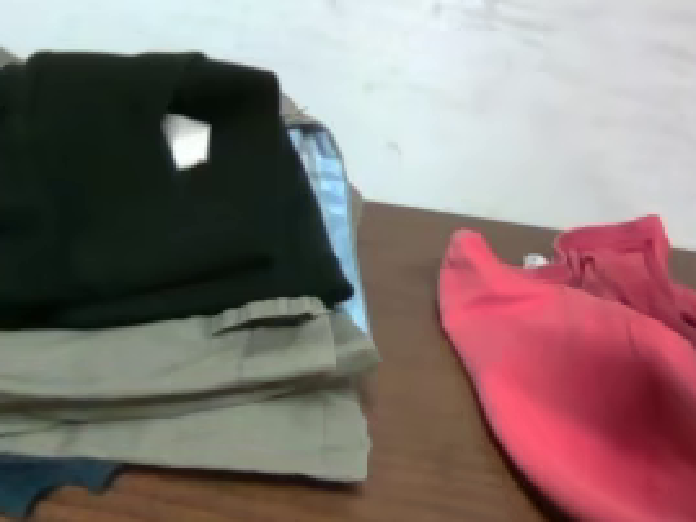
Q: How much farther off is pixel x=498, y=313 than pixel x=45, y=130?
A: 0.07 meters
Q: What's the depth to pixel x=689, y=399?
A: 0.34 meters
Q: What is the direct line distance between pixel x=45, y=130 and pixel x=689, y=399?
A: 0.30 meters
